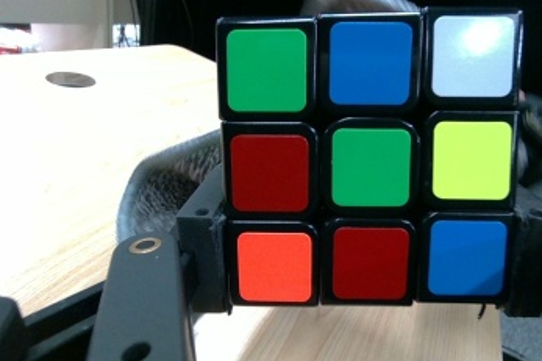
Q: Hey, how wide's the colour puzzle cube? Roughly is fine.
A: roughly 0.06m
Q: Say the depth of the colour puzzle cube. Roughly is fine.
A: roughly 0.07m
